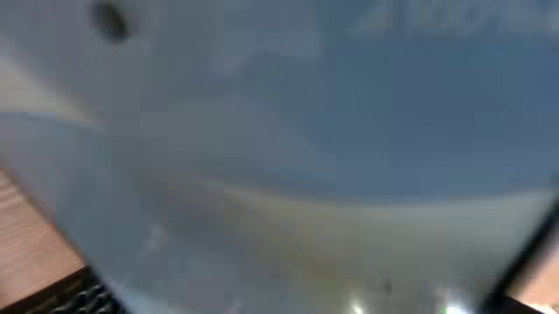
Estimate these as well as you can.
Find how much deeper the spot at pixel x=36, y=121 is than the spot at pixel x=79, y=289 in this image. ~10.4 cm
Find how much deeper the spot at pixel x=16, y=233 is than the spot at pixel x=31, y=143 in this image. ~4.7 cm
Looking at this photo, what's the depth of the spot at pixel x=45, y=75? ~15.9 cm
Tell me the distance from the viewpoint to the spot at pixel x=54, y=103. ~16.8 cm
Work out how far the spot at pixel x=336, y=81 is from the camera's viewpoint. ~19.9 cm
